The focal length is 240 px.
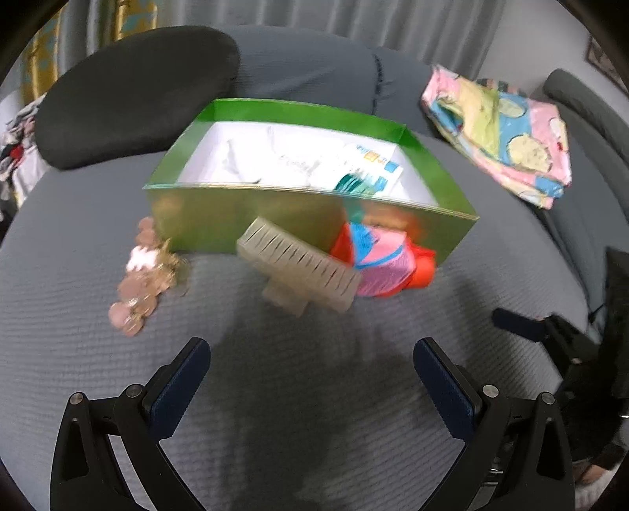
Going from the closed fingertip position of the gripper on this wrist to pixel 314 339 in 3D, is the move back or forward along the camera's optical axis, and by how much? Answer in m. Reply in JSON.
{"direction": "forward", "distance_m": 0.035}

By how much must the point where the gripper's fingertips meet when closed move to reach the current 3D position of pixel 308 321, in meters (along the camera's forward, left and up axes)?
(0.042, 0.003, -0.004)

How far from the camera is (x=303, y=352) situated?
159 millimetres

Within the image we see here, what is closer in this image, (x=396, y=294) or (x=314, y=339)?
(x=314, y=339)

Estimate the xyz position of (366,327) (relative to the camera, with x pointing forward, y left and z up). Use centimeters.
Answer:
(17.7, -4.1, -4.4)

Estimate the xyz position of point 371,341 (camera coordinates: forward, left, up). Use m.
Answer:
(0.170, -0.044, -0.054)

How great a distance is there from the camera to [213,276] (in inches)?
7.07

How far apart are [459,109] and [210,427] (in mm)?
746

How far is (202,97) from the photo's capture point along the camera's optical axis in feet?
0.772

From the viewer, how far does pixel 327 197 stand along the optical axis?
0.500 ft

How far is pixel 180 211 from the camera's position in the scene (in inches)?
5.82

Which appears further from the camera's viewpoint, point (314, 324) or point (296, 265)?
point (314, 324)

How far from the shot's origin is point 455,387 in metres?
0.068

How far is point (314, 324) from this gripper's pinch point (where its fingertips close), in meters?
0.042

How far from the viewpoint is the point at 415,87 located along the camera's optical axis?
17.46 inches

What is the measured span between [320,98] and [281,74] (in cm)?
10.7

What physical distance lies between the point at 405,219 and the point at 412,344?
0.317 feet

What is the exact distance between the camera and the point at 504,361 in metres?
0.174

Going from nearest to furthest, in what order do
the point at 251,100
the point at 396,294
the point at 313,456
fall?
1. the point at 313,456
2. the point at 396,294
3. the point at 251,100

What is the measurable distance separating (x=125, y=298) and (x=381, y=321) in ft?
0.618

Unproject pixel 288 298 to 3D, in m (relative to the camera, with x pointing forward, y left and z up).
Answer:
(0.181, 0.018, -0.022)

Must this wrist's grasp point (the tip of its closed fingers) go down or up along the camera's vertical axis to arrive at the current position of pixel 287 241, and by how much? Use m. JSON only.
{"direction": "up", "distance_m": 0.052}

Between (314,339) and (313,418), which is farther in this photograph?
(314,339)

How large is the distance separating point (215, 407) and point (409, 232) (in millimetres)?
189

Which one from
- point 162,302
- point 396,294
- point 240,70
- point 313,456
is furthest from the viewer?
point 240,70

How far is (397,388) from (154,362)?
0.560ft

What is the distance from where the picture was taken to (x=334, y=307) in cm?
14.3
